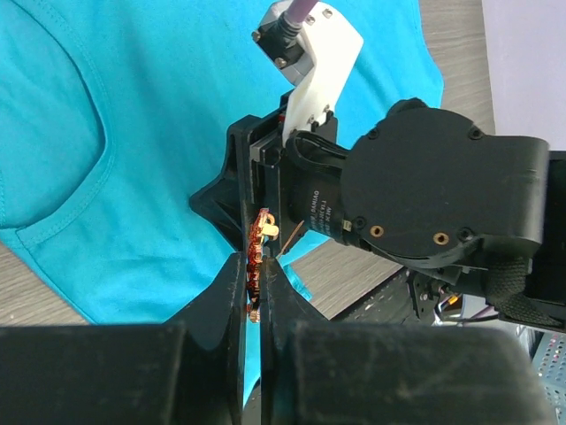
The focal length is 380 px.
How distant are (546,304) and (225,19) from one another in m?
0.319

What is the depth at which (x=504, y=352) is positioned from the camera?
3.4cm

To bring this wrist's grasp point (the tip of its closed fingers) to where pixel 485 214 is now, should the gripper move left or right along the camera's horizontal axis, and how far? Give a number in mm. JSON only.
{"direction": "right", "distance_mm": 80}

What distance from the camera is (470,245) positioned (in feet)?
0.444

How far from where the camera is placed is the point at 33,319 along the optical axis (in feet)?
0.817

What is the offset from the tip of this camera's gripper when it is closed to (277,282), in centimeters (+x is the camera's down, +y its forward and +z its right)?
(0.1, -4.1, 1.2)

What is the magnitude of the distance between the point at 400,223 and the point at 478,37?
0.691 m

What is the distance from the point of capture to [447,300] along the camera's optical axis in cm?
63.0

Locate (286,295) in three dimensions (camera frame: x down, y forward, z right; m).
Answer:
(0.021, 0.098, 0.001)

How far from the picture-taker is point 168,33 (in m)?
0.306

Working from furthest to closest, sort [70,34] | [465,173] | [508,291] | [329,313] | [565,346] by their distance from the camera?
[565,346], [329,313], [70,34], [508,291], [465,173]

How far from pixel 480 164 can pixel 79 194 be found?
25.0 cm

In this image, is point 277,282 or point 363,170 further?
point 363,170

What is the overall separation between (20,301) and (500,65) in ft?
2.676

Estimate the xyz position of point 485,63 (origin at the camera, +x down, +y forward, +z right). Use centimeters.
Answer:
(-26.8, 70.7, 36.2)

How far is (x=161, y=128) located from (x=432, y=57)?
0.456 metres

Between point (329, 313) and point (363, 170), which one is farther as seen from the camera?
point (329, 313)

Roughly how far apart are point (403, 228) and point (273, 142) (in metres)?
0.100

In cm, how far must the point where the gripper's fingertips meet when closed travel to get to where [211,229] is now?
19.3

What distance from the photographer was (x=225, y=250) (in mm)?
344

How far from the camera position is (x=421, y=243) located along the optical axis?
13.6 cm

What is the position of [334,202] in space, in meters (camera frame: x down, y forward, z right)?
(-0.006, 0.218, 0.029)

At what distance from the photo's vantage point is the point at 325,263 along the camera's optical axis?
441 millimetres

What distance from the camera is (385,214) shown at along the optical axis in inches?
5.63

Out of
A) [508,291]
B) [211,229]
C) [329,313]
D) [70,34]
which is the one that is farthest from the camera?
[329,313]

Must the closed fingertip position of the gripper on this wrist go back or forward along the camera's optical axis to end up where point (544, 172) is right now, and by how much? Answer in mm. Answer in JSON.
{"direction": "back", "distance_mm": 19}
